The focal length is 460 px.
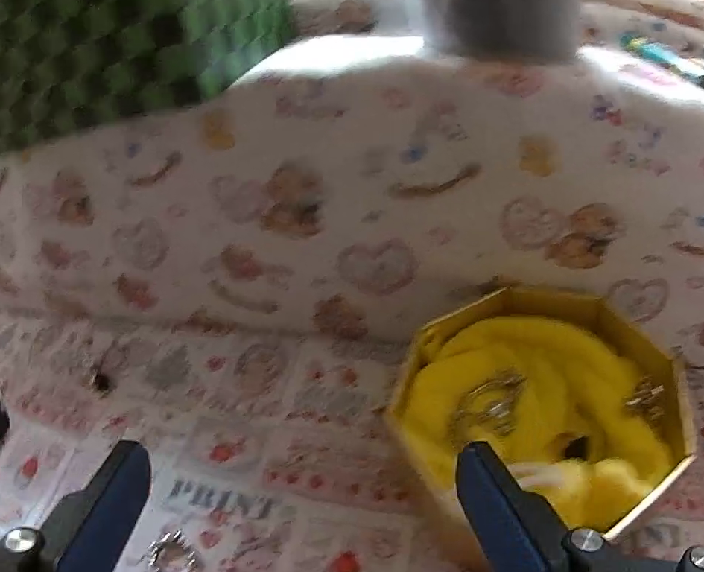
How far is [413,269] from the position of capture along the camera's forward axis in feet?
0.69

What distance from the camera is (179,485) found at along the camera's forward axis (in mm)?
181

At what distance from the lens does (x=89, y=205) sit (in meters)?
0.22

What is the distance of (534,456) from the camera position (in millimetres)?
162

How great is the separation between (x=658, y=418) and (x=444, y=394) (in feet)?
0.30

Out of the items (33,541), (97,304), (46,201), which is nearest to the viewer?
(33,541)

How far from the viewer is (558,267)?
193mm

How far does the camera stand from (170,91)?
152 millimetres

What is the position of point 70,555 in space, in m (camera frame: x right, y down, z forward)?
(-0.048, 0.047, 0.058)

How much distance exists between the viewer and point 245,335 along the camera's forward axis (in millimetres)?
255

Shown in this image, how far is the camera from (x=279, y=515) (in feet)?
0.55

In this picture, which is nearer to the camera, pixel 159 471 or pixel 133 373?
pixel 159 471

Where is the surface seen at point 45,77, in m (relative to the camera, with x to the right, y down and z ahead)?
(-0.127, -0.094, 0.149)

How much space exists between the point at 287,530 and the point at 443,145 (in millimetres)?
163

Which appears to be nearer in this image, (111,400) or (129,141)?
(129,141)

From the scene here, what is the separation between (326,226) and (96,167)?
4.88 inches

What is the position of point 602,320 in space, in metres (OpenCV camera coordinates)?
(0.118, 0.014, 0.191)

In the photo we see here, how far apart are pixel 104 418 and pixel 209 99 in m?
0.17

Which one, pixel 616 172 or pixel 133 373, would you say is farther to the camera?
pixel 133 373

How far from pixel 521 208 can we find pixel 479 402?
0.08 meters

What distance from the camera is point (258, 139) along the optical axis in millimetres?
183

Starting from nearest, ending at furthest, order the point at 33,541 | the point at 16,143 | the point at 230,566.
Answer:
1. the point at 33,541
2. the point at 230,566
3. the point at 16,143
